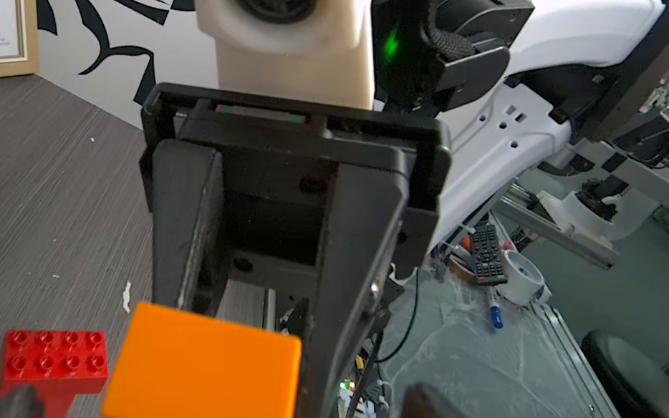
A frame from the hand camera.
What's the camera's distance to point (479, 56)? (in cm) Roughly 28.4 cm
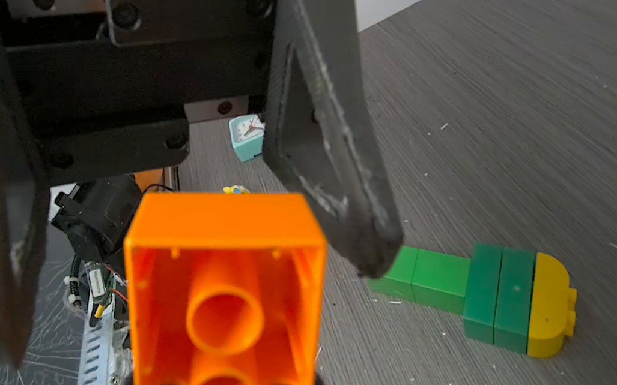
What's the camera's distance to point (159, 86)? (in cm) Roughly 12.5 cm
